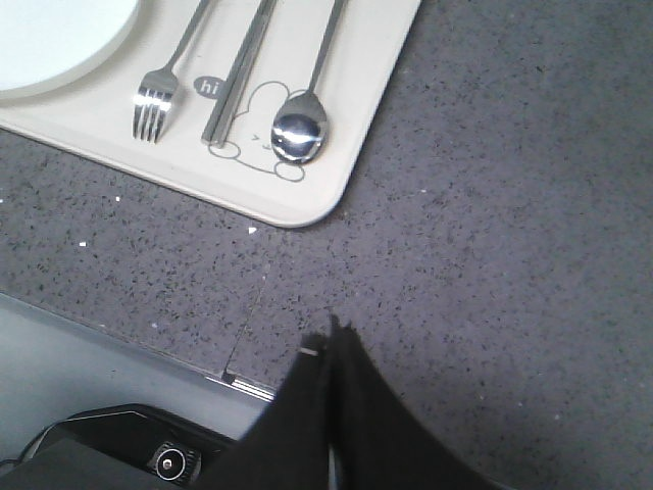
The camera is 29.1 cm above the tabletop.
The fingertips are 17.1 cm off the tabletop.
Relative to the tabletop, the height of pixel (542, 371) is 0.0 cm.
